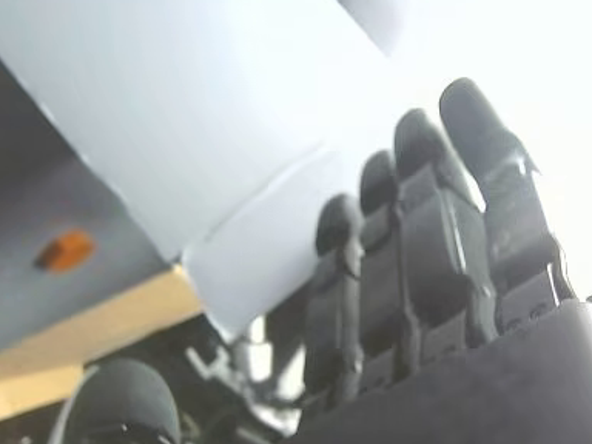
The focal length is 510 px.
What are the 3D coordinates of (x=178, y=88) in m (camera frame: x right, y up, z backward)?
(-0.054, 0.061, -0.257)

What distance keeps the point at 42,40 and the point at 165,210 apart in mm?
99

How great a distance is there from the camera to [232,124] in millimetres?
253

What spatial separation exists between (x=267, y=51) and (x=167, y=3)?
0.171 feet

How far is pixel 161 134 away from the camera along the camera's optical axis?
253 millimetres

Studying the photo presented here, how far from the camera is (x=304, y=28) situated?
0.857 ft

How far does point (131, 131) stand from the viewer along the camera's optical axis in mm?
253

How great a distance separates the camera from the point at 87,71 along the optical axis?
0.260 meters

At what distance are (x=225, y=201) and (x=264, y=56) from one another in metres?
0.072

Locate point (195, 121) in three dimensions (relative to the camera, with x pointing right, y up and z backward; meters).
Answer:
(-0.046, 0.046, -0.254)

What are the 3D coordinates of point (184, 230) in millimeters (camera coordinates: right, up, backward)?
(-51, -5, -242)

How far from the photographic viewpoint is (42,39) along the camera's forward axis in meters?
0.264

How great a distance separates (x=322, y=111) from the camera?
0.252 meters

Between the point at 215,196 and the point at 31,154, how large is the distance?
21.8cm

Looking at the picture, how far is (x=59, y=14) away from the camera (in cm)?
26.6

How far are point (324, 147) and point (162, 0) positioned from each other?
0.103m

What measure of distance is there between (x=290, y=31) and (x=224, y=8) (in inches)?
1.30

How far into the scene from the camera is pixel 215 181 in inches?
9.73
